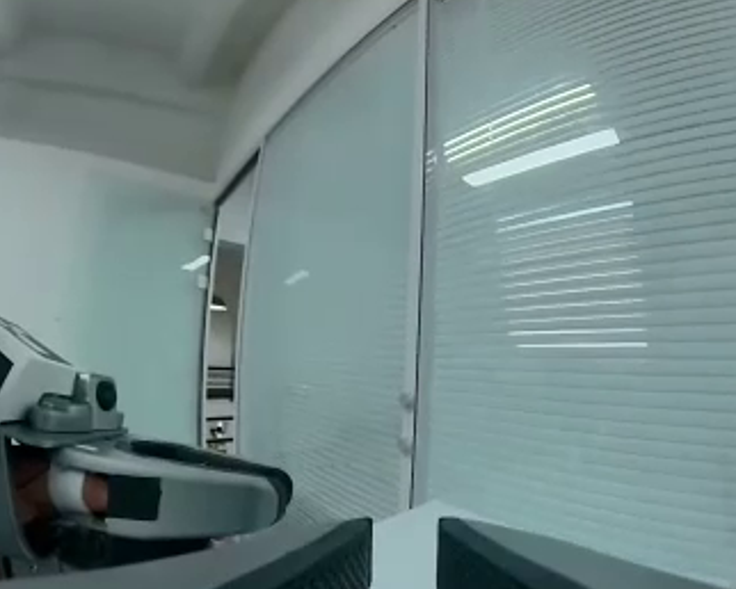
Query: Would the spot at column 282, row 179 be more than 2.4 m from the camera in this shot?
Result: Nope.
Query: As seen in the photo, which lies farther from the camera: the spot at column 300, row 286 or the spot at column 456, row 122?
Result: The spot at column 300, row 286.
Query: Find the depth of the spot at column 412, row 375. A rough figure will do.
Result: 0.7 m.
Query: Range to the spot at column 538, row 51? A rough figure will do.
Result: 0.6 m.
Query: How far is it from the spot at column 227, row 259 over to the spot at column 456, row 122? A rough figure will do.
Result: 2.3 m.
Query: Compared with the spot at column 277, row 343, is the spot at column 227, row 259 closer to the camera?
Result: Nope.
